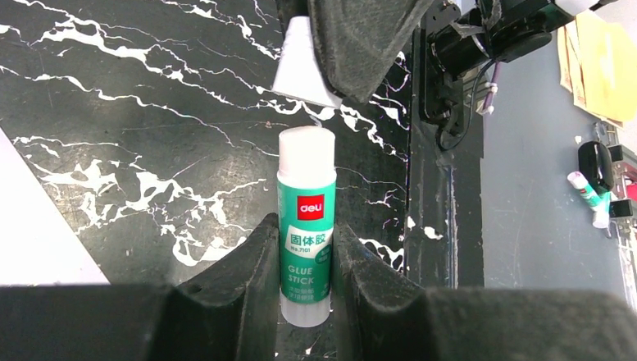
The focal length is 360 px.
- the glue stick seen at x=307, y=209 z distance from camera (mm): 112
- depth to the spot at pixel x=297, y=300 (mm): 129
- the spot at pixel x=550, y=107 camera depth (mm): 603
